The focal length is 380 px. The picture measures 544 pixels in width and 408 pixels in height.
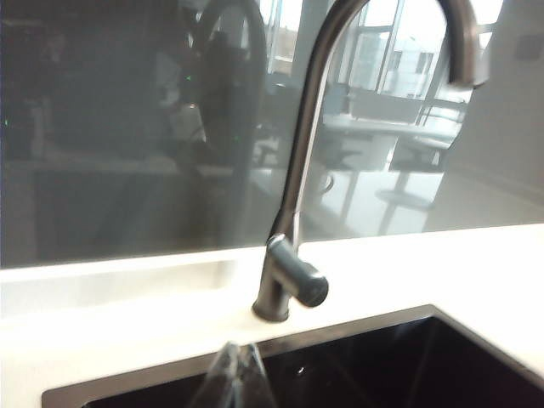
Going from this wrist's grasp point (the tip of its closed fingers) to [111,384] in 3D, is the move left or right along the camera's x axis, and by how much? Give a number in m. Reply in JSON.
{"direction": "left", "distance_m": 0.135}

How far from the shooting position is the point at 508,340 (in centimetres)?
51.9

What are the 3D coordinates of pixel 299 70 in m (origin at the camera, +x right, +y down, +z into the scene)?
(0.026, -0.167, 0.481)

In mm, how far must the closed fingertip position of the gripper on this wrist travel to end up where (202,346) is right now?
337

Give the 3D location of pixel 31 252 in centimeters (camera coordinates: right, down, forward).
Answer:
(-26.1, 5.0, 40.9)

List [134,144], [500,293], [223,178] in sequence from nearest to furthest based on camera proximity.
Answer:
[134,144] < [223,178] < [500,293]

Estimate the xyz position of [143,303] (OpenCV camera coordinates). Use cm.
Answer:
(-16.1, 11.7, 45.9)

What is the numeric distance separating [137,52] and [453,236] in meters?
0.64

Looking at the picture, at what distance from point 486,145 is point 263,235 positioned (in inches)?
18.47

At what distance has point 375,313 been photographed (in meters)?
0.53

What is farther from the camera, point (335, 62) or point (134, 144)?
point (335, 62)

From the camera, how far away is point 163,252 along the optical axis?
0.48m

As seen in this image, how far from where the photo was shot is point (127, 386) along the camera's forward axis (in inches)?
13.20

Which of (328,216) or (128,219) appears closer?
(128,219)

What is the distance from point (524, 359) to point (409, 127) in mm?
354

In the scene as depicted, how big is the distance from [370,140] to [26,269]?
1.532ft

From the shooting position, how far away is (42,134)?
1.237 ft

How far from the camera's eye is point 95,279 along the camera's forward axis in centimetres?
43.5

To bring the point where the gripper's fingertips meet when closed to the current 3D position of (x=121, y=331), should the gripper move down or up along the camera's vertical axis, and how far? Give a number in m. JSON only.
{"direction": "down", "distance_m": 0.094}

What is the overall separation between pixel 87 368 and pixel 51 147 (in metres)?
0.21

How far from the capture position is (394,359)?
519 millimetres

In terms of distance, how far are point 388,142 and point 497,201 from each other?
1.206ft

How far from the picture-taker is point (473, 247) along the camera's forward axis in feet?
2.58

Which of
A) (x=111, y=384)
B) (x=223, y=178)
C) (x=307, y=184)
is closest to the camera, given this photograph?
(x=111, y=384)

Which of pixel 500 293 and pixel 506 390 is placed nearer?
pixel 506 390

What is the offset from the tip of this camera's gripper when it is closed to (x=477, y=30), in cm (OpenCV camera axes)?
(13.1, -14.6, 14.4)

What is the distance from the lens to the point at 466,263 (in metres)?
0.76
